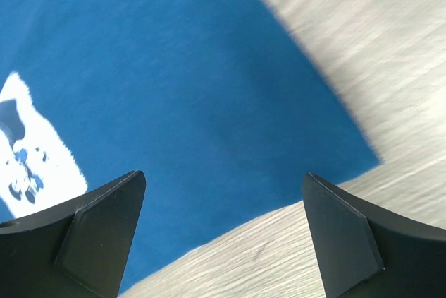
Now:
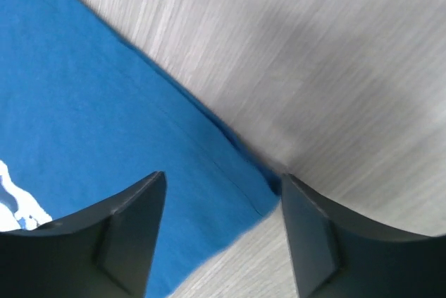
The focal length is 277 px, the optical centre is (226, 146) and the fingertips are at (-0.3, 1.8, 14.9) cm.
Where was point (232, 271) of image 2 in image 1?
[284, 226]
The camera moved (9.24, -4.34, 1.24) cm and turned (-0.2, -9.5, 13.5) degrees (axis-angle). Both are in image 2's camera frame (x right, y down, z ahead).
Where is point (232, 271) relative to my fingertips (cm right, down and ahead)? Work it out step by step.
Same point in image 1: (284, 226)
Lens distortion: small
Without the rotation = (284, 226) rotated by (0.2, 9.5, -13.5) degrees = (352, 207)
Disparity in x = 352 − 232 = 120 px
Pixels from centre = 352 − 226 = 126 px
Depth = (focal length × move right − pixels from centre × move ahead) ÷ disparity = (277 × 9.24 − 126 × 1.24) ÷ 120 = (2559.48 − 156.24) ÷ 120 = 2403.24 ÷ 120 = 20.0 cm
Right of the camera = (x − centre x) × depth ÷ focal length = (232 − 226) × 20.0 ÷ 277 = 0.4 cm
Down from the camera = (y − centre y) × depth ÷ focal length = (271 − 146) × 20.0 ÷ 277 = 9.0 cm
Offset = (right, down, depth) − fingertips = (0.4, 9.0, 20.0) − (-0.3, 1.8, 14.9) = (0.7, 7.2, 5.1) cm
Between the fingers? no
